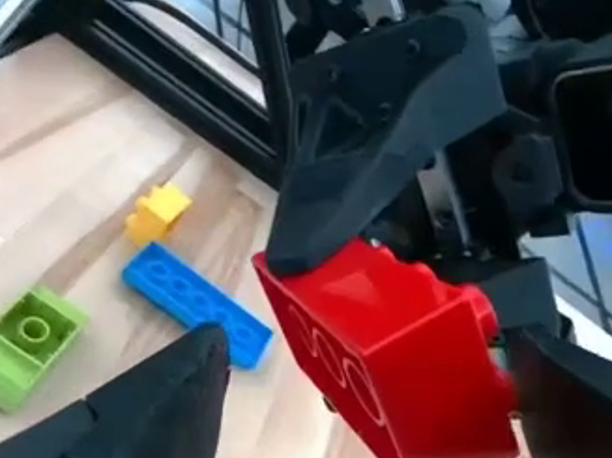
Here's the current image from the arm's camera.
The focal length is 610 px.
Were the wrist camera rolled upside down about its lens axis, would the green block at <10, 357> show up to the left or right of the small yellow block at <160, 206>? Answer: Right
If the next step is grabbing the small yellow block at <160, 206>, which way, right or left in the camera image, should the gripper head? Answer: Left
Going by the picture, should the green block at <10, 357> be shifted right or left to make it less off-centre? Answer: Right
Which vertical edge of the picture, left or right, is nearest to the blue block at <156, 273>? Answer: Left
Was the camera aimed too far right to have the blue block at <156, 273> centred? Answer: Yes
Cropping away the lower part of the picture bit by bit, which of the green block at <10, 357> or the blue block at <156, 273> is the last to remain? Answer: The blue block
